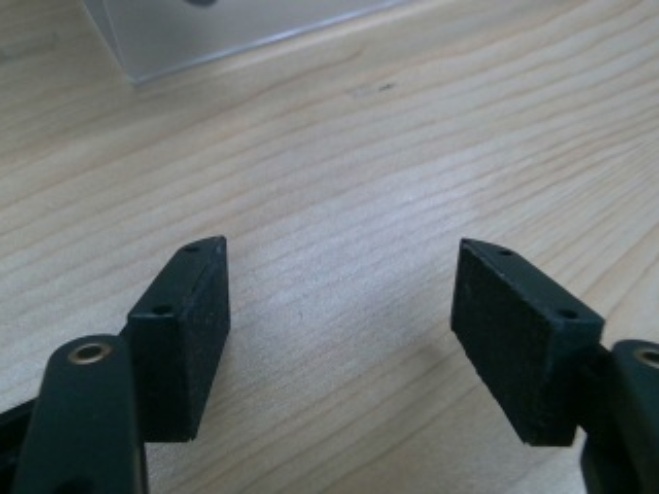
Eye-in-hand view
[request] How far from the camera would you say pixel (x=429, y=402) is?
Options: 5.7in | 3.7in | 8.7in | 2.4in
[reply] 5.7in
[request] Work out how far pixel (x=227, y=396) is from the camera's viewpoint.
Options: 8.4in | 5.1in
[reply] 5.1in
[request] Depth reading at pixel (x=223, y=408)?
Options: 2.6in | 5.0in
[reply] 5.0in
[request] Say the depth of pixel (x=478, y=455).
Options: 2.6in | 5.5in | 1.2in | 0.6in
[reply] 5.5in
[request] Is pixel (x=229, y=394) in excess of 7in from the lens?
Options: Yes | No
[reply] No
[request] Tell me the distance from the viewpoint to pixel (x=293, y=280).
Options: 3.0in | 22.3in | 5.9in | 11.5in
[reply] 5.9in
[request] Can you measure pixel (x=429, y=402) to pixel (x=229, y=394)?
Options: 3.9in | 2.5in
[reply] 2.5in
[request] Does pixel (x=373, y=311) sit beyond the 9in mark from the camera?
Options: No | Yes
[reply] No
